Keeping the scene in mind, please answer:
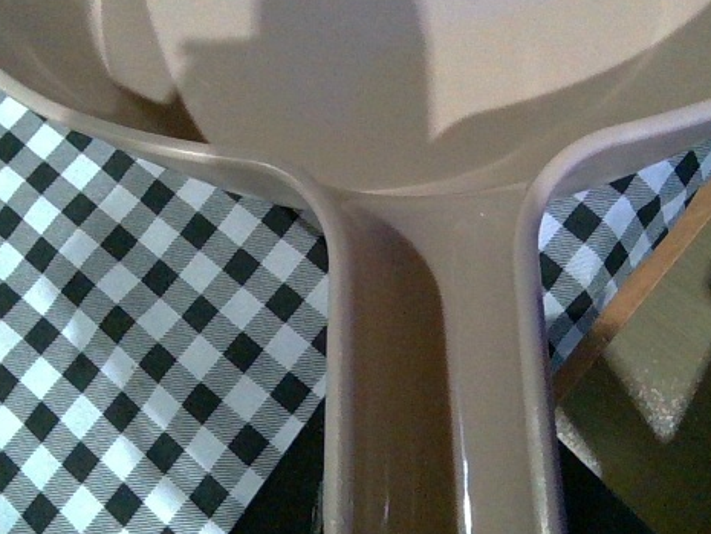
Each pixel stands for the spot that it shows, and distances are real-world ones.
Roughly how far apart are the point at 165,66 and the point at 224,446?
115 mm

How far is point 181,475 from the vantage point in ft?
0.626

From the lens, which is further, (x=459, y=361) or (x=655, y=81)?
(x=655, y=81)

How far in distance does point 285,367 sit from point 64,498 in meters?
0.083

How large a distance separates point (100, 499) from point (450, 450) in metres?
0.152

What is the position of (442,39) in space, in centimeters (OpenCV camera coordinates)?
(2.4, -6.3, 16.9)

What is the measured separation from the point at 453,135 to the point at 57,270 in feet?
0.471

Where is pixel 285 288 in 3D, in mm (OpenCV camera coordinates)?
(-23, 7, 198)

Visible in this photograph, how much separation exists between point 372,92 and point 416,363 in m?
0.100

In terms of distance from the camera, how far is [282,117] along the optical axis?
0.168 meters

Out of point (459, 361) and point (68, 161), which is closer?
point (459, 361)

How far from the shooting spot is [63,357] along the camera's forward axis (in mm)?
206

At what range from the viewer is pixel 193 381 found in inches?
7.70

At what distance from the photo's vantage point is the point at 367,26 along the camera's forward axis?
0.172 metres

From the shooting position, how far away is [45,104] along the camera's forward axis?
0.341ft

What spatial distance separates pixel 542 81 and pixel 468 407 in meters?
0.110

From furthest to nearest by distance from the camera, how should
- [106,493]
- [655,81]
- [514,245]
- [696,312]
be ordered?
[696,312]
[106,493]
[655,81]
[514,245]

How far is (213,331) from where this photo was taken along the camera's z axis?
7.80 inches

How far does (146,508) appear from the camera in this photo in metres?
0.190

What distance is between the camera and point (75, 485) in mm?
195

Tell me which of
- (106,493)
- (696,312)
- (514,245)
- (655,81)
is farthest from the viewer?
(696,312)

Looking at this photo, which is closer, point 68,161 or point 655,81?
point 655,81

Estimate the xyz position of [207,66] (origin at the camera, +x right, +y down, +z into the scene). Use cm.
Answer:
(-4.2, -5.6, 17.4)
